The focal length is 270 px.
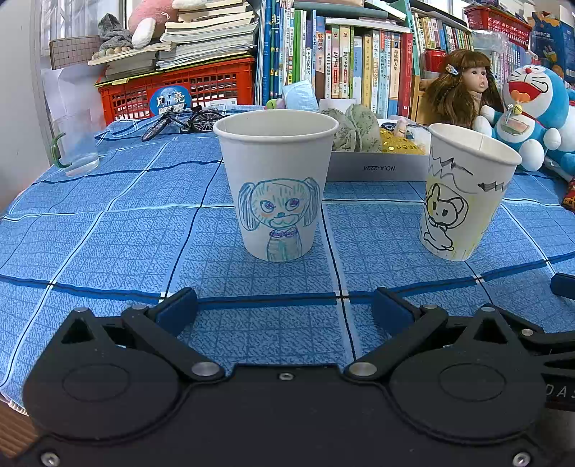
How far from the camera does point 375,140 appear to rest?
27.6 cm

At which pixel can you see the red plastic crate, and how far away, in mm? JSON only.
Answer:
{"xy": [212, 86], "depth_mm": 505}

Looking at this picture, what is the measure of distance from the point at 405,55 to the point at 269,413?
674 millimetres

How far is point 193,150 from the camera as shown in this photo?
0.365 meters

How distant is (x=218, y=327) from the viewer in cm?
13.9

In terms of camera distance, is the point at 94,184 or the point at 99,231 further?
the point at 94,184

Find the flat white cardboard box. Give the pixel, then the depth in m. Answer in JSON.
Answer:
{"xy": [377, 167], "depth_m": 0.272}

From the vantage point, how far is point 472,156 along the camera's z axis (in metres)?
0.131

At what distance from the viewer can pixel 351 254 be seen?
18.9 cm

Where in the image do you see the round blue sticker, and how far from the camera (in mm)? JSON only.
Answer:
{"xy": [171, 101], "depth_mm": 515}

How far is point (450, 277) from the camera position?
16.6cm

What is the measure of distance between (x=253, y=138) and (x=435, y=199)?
134 mm

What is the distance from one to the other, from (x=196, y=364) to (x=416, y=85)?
0.671 metres

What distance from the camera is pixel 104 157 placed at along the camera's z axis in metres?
0.384

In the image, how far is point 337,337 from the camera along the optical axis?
13.5 cm

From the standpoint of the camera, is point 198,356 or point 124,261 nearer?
point 198,356

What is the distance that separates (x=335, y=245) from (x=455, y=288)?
0.096 metres

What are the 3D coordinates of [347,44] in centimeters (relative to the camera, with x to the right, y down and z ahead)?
(14.0, -41.3, 49.7)

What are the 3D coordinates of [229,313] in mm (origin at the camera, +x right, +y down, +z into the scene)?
(-33, 50, 147)

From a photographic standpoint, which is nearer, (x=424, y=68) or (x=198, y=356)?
(x=198, y=356)
